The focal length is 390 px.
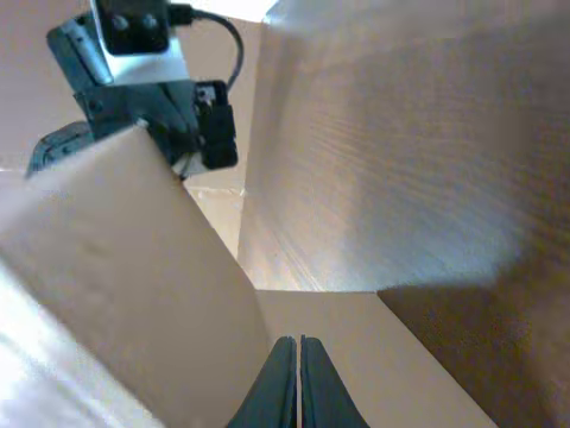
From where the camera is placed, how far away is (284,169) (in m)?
0.594

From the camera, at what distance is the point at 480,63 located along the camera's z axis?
0.665 feet

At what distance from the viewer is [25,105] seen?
0.775m

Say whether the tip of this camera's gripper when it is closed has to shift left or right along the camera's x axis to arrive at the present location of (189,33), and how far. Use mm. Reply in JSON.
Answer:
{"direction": "left", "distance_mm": 207}

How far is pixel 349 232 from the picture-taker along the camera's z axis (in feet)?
1.157

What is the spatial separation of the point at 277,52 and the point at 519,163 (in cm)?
58.7

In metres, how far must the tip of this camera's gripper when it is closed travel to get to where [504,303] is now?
0.132

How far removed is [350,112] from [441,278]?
0.196 meters

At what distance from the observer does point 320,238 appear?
0.425 metres

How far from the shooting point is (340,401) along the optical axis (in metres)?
0.062

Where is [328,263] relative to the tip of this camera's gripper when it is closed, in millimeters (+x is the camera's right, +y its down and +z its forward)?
(42, 16, 303)

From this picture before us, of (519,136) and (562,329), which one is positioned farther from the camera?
(519,136)

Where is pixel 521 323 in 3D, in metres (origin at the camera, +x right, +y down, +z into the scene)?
(0.108, 0.050, 0.170)

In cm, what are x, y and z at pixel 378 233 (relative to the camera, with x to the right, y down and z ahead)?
(7.4, 1.5, 30.1)

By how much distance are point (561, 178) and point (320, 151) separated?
30.1 cm

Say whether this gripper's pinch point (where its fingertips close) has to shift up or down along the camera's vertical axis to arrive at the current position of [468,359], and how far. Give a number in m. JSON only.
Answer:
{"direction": "down", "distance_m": 0.043}

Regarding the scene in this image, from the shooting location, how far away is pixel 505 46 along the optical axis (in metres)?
0.187

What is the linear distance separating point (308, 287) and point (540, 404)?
309 mm

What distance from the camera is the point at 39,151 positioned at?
33.7 cm

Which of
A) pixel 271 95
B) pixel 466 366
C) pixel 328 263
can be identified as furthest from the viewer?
pixel 271 95

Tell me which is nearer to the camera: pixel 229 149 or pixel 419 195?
pixel 419 195

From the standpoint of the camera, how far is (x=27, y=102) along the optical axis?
775 mm

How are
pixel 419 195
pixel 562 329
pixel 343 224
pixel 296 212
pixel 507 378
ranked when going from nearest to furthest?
pixel 562 329 < pixel 507 378 < pixel 419 195 < pixel 343 224 < pixel 296 212

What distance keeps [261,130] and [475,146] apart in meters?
0.624

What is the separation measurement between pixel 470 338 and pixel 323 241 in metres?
0.227

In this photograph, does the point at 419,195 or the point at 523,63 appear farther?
the point at 419,195

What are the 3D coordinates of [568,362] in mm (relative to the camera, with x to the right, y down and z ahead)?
(113, 59, 148)
